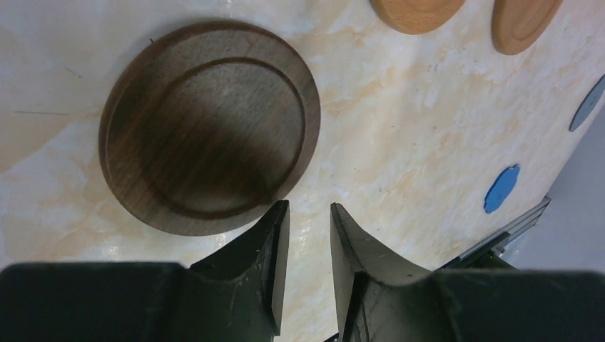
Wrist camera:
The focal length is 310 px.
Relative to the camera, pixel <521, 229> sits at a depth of sixty-four centimetres.
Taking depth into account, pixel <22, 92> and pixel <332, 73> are eleven centimetres apart.
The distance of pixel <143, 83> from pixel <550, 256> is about eighty-nine centimetres.
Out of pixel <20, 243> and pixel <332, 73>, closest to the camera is pixel <20, 243>.
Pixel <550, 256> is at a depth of seventy centimetres.
